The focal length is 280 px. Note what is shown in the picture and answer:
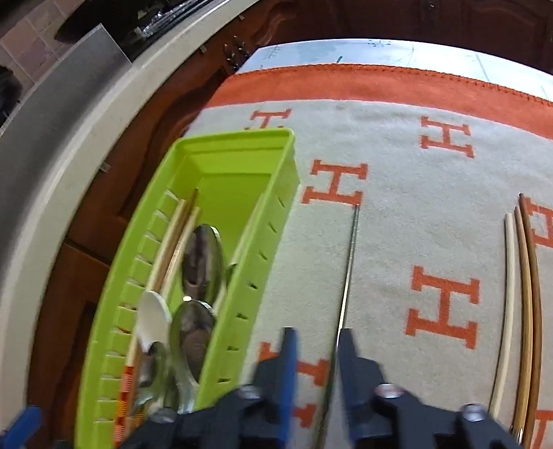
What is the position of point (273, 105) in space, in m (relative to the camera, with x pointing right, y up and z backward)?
(-0.007, 0.132, -0.295)

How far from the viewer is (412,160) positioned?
0.664ft

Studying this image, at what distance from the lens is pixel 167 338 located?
17.1 centimetres

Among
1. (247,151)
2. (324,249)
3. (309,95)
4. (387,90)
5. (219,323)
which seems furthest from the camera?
(309,95)

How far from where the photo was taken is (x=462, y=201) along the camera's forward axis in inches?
6.77

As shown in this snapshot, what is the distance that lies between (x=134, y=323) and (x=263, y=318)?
0.115 m

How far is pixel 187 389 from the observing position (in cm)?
15.9

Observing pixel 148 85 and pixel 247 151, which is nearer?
pixel 247 151

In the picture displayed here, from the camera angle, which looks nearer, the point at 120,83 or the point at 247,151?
the point at 247,151

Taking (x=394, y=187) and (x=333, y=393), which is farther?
(x=394, y=187)

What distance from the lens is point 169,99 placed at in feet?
1.157

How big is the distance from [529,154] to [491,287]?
13.8cm

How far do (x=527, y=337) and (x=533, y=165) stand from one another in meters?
0.149

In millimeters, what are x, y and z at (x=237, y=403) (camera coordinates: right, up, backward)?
(-13, -50, -68)

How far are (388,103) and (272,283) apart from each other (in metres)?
0.201

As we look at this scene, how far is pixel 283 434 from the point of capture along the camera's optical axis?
0.198 ft

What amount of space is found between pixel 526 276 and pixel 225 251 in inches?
8.62

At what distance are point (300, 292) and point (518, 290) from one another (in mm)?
149

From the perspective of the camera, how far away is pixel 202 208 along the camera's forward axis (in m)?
0.247

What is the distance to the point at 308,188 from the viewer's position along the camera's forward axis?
0.725 ft

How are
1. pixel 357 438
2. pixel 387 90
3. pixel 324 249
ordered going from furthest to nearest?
pixel 387 90 > pixel 324 249 > pixel 357 438

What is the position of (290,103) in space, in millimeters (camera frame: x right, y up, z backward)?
(12, 132, -287)

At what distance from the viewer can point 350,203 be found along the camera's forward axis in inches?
7.93
